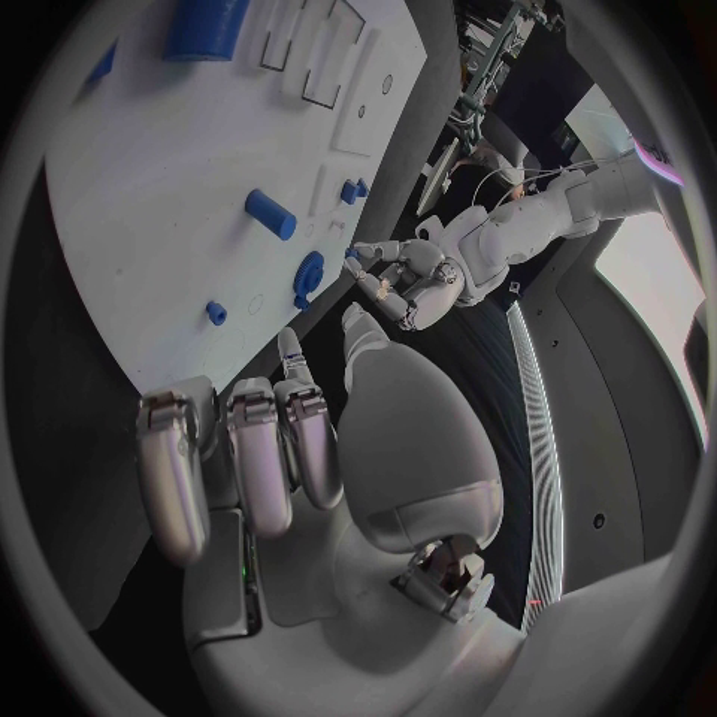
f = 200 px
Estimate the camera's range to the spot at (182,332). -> 12.0 centimeters.
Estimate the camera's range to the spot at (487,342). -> 171.5 centimeters.
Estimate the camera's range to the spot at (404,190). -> 52.5 centimeters.
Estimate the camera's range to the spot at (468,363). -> 139.7 centimeters.
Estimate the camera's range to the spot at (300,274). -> 25.8 centimeters.
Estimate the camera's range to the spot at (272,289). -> 22.3 centimeters.
